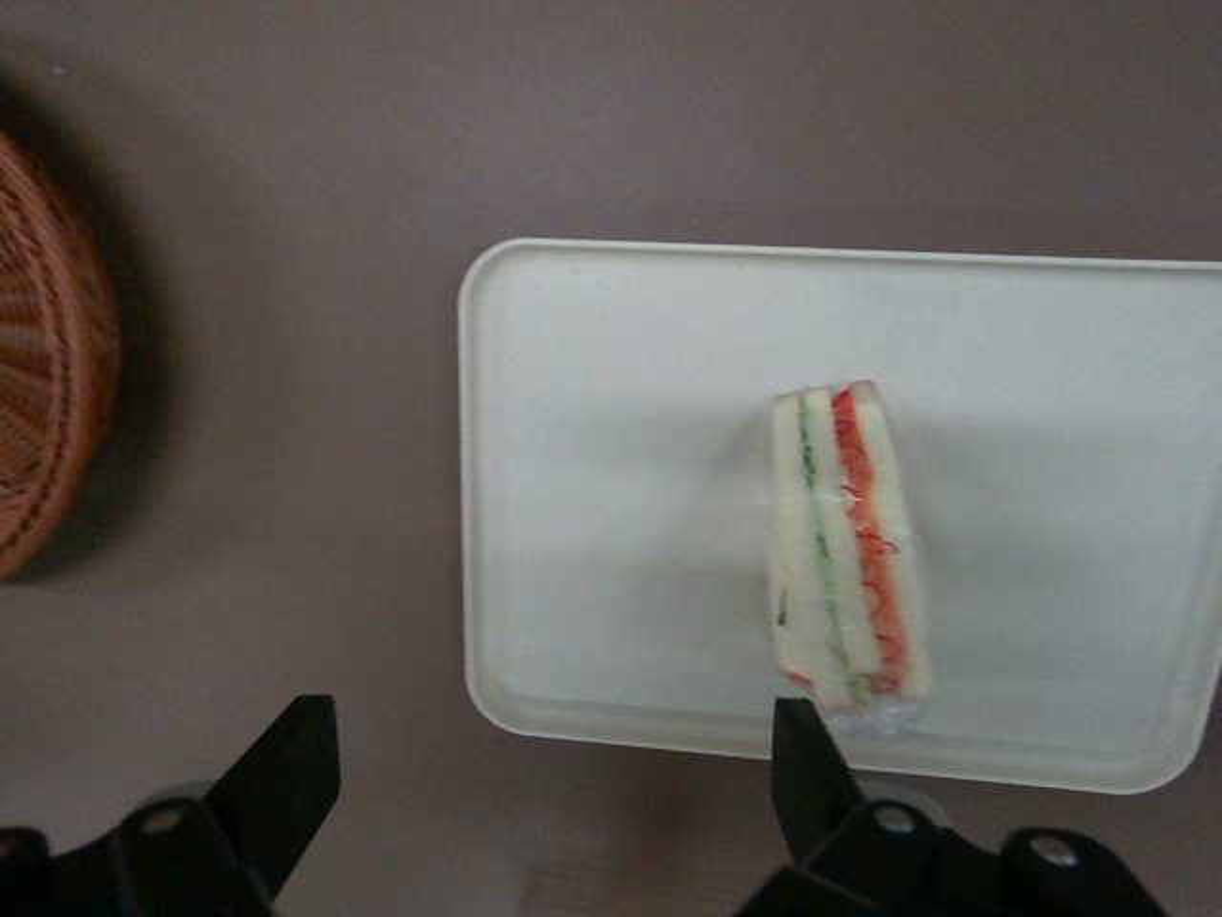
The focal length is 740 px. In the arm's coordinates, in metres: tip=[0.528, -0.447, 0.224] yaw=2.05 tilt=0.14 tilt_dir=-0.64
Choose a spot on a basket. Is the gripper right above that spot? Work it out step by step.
Basket: at (58, 300)
Where the gripper would land: (643, 474)
Offset right in the picture: about -0.256 m
Offset up in the picture: about 0.090 m
Picture right, in the arm's axes = (cos(yaw), sin(yaw)) = (cos(2.05), sin(2.05)) = (-0.461, 0.887)
Picture up, in the arm's axes = (-sin(yaw), cos(yaw)) = (-0.887, -0.461)
Move = offset right * picture right + offset up * picture up = -0.256 * (-0.461, 0.887) + 0.090 * (-0.887, -0.461) = (0.038, -0.269) m
New position = tip + move = (0.528, -0.447) + (0.038, -0.269) = (0.566, -0.716) m
Distance to move = sqrt(0.038^2 + (-0.269)^2) = 0.272 m
Lined up (within 0.02 m)? 0.272 >= 0.02, so no
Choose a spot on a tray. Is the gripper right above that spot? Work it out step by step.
Tray: at (1051, 383)
Where the gripper would land: (643, 474)
Offset right in the picture: about 0.189 m
Offset up in the picture: about 0.047 m
Picture right, in the arm's axes = (cos(yaw), sin(yaw)) = (cos(2.05), sin(2.05)) = (-0.461, 0.887)
Picture up, in the arm's axes = (-sin(yaw), cos(yaw)) = (-0.887, -0.461)
Move = offset right * picture right + offset up * picture up = 0.189 * (-0.461, 0.887) + 0.047 * (-0.887, -0.461) = (-0.129, 0.146) m
New position = tip + move = (0.528, -0.447) + (-0.129, 0.146) = (0.399, -0.301) m
Distance to move = sqrt((-0.129)^2 + 0.146^2) = 0.195 m
Lined up (within 0.02 m)? 0.195 >= 0.02, so no
